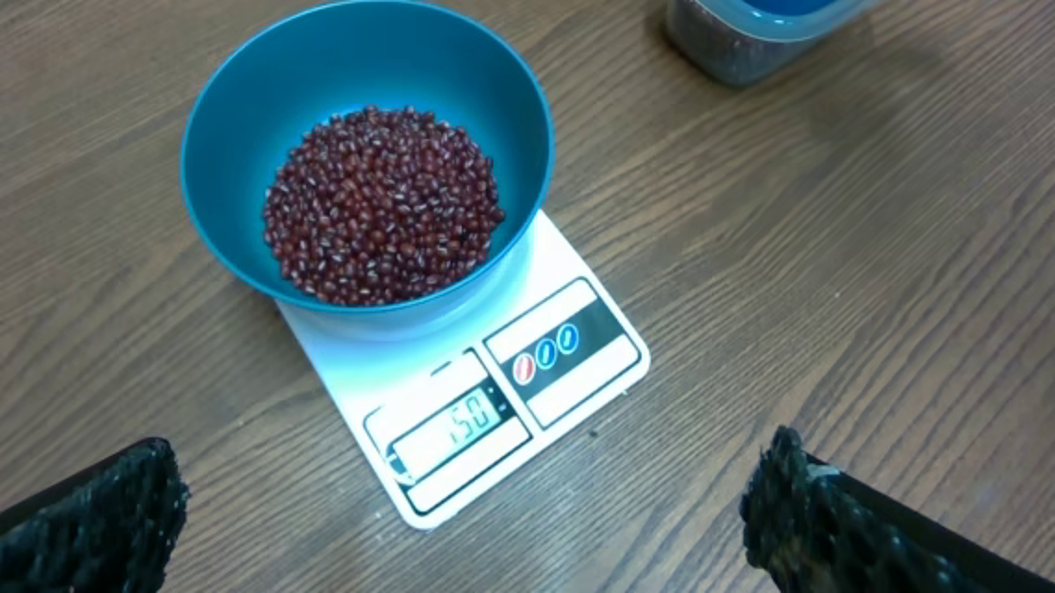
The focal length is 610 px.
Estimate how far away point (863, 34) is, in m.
0.43
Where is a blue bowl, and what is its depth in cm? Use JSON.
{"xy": [382, 52], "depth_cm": 32.5}
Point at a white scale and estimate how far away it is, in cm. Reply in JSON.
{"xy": [460, 390], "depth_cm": 30.8}
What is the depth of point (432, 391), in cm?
30.6
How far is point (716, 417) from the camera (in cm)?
32.3
